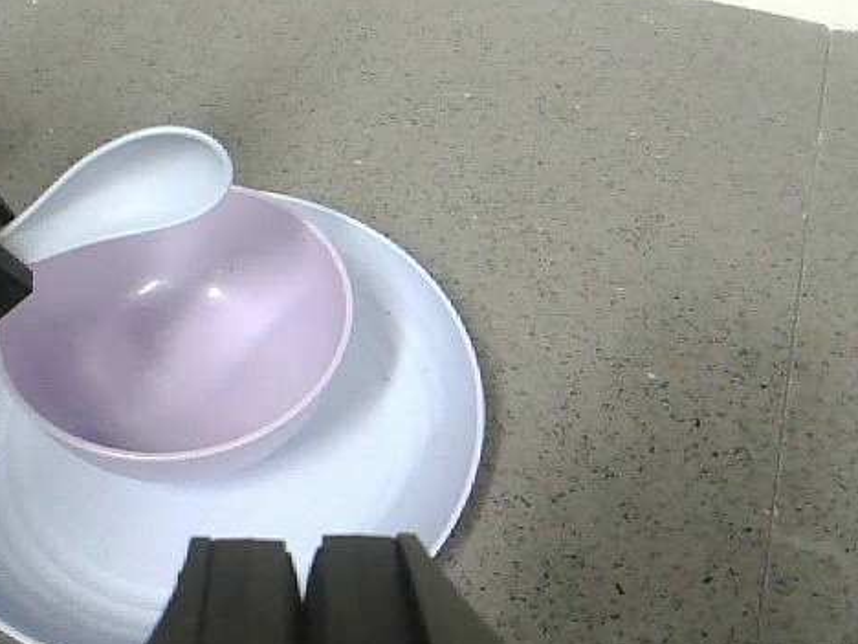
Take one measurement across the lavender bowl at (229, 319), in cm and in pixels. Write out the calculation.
Real size ≈ 12.6 cm
Edge pixels: (20, 396), (345, 277)
Apparent size = √((345 − 20)² + (396 − 277)²) = 346 px
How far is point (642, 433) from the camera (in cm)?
37.3
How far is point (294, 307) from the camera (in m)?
0.379
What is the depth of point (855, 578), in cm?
33.8
